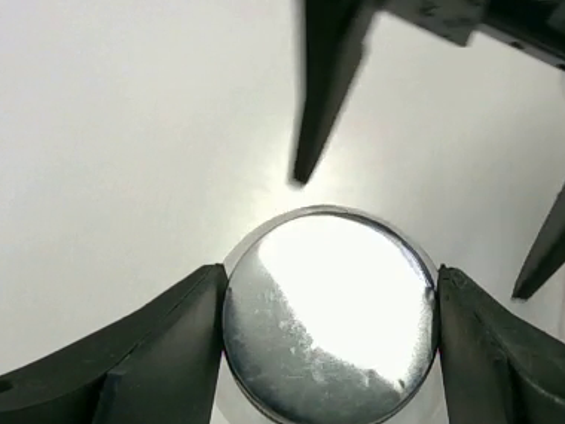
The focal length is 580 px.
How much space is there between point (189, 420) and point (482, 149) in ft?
1.46

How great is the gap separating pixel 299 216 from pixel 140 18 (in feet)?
1.48

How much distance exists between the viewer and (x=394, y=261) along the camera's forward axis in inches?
5.60

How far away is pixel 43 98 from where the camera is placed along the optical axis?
51.2 cm

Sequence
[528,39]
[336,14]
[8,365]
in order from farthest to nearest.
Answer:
1. [8,365]
2. [528,39]
3. [336,14]

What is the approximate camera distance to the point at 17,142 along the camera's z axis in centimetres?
49.8

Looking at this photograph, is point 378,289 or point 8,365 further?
point 8,365

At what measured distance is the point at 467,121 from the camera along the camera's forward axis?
0.52 m

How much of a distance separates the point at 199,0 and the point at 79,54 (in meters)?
0.12

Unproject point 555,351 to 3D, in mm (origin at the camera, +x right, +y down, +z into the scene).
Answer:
(42, 22, 85)

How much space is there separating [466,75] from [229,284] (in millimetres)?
456

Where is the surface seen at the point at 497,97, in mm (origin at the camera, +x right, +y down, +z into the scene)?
(201, -107, 525)

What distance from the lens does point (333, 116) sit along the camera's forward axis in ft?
0.74

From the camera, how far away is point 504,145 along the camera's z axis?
50.8 cm

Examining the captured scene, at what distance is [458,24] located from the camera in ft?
0.67

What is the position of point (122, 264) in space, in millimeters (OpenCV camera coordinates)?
(-121, 40, 465)

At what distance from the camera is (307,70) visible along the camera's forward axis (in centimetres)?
19.6

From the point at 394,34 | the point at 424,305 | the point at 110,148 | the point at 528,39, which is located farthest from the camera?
the point at 394,34

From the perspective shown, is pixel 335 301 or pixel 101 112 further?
pixel 101 112

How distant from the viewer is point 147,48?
0.53m

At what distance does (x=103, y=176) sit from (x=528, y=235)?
1.170 ft

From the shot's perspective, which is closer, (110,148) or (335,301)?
(335,301)

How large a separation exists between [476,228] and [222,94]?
24.8 centimetres
